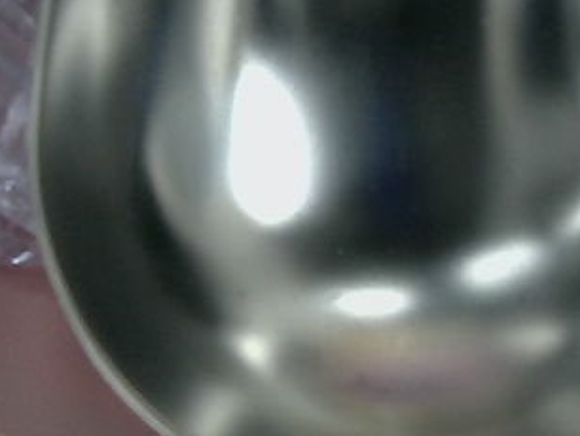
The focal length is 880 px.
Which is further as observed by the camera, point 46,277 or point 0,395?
point 46,277

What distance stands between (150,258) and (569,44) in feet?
0.222

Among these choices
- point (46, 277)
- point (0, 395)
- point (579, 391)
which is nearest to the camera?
point (579, 391)

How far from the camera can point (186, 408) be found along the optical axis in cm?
11.9

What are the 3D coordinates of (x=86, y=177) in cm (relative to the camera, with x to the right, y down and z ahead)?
(-2.8, -0.6, 12.4)

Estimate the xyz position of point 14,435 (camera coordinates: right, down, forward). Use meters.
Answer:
(-0.049, 0.039, 0.157)

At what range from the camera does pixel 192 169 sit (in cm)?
13.0

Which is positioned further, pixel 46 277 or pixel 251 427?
pixel 46 277

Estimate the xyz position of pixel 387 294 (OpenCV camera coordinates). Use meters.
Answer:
(0.014, 0.011, 0.126)

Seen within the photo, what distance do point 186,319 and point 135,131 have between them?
0.028 meters

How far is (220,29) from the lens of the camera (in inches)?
5.24

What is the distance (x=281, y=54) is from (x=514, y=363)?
5.7cm

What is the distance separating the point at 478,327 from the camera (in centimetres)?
12.2

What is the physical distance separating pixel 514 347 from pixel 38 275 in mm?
106

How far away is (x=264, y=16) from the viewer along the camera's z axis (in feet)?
0.438

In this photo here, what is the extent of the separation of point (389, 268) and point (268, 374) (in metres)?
0.023

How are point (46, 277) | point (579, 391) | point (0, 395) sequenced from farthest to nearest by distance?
point (46, 277), point (0, 395), point (579, 391)

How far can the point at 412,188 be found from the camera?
12.7 cm

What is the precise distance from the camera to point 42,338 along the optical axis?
0.576 feet

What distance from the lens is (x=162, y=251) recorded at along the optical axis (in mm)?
127

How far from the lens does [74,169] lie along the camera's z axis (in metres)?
0.124

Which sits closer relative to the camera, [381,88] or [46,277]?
[381,88]
